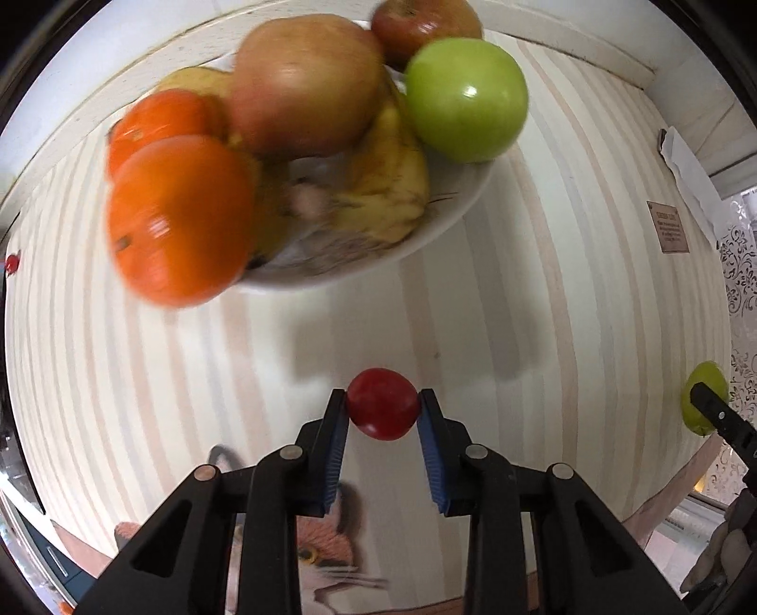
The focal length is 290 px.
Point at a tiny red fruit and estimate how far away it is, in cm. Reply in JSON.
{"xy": [382, 400], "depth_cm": 10.8}
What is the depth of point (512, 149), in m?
0.157
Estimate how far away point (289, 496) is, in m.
0.059
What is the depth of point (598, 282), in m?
0.157
